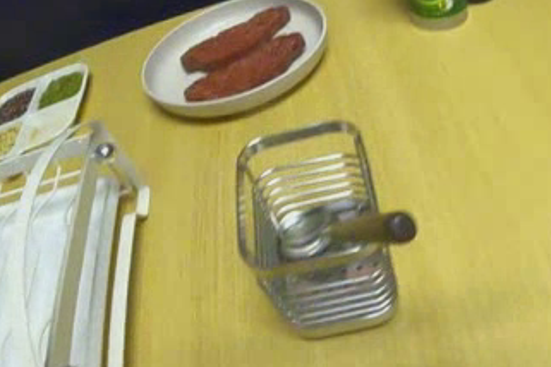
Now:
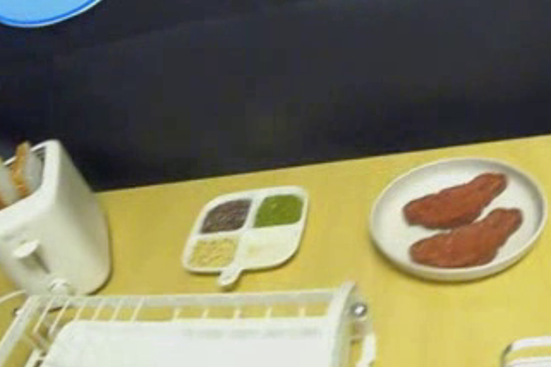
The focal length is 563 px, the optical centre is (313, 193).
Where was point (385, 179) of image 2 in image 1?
[162, 34]
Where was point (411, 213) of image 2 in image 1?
[188, 60]
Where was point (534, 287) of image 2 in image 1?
[320, 106]
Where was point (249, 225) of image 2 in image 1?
[32, 110]
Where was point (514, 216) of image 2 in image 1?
[293, 41]
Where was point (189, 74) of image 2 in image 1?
out of view
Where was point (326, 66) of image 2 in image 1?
out of view
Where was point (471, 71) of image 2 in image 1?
out of view
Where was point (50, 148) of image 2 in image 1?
out of view
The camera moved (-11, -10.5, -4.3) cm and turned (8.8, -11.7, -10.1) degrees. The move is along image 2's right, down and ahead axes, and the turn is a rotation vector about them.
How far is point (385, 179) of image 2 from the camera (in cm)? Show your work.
Match in image 1: (162, 34)
Lens distortion: too large to triangulate
Depth by eye ≈ 75.9 cm
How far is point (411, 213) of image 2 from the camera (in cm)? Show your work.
Match in image 1: (188, 60)
Lens distortion: too large to triangulate
Depth by eye ≈ 66.1 cm
